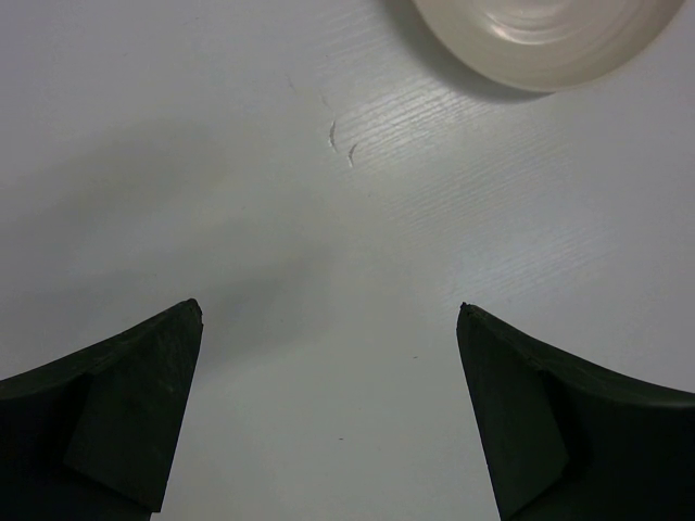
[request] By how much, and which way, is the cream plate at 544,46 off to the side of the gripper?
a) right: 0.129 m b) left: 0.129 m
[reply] a
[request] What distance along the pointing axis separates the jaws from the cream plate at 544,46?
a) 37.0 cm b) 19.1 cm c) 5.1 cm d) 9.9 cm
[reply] b
